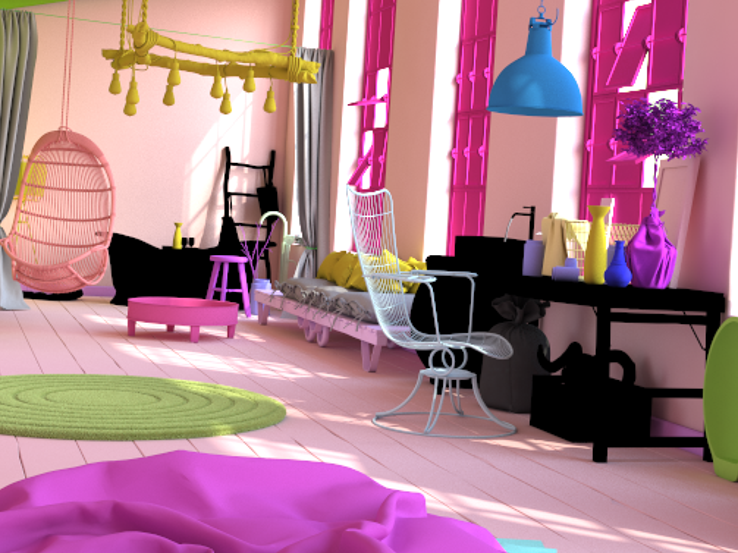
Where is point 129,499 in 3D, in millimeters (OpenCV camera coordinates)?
(-539, 503, 2993)

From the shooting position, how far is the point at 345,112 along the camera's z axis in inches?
505

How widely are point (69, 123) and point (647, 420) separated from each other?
9211mm

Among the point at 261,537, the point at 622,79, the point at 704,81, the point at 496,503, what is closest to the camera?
the point at 261,537

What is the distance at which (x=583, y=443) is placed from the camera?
6546mm

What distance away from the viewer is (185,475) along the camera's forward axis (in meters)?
3.03

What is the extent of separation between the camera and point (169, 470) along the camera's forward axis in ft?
9.95

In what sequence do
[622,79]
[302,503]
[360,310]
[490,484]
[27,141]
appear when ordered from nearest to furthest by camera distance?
[302,503]
[490,484]
[622,79]
[360,310]
[27,141]

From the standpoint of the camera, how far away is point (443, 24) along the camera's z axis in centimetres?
1033

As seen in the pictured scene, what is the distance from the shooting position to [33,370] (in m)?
8.12

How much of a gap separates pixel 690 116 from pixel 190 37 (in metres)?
9.26

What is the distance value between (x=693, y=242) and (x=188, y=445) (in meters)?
2.71

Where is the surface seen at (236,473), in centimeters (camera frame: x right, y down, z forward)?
(-31, 47, 313)

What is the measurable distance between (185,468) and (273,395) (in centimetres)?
459

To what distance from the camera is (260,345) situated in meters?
10.3

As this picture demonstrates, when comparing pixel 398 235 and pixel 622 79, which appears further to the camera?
pixel 398 235

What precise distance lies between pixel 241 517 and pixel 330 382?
17.5 ft

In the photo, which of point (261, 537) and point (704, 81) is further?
point (704, 81)

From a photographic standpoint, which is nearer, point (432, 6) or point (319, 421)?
point (319, 421)

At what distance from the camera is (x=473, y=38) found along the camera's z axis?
399 inches

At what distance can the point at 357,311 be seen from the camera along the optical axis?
9449 mm

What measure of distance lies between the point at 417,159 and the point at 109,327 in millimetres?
2945

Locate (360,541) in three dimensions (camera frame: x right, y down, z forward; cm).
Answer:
(-1, 49, 240)
